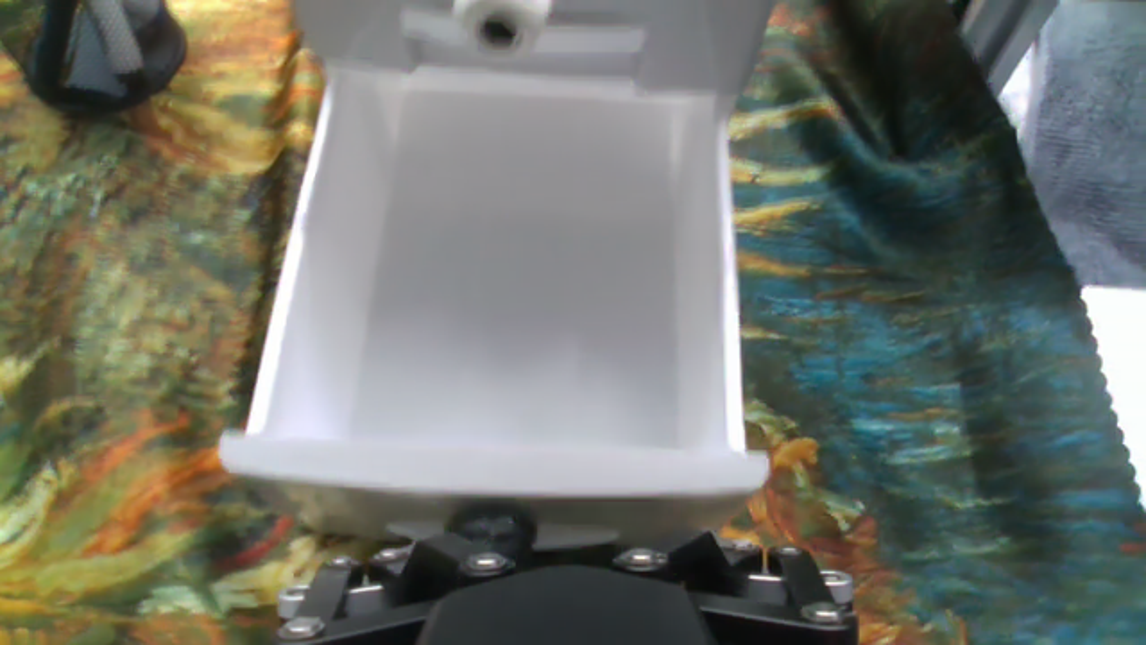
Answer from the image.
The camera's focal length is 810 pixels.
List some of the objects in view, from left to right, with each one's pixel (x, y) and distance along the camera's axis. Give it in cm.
1. black mesh object: [77, 56], 41.2 cm
2. colorful patterned cloth: [928, 400], 35.2 cm
3. gray towel: [1084, 129], 39.2 cm

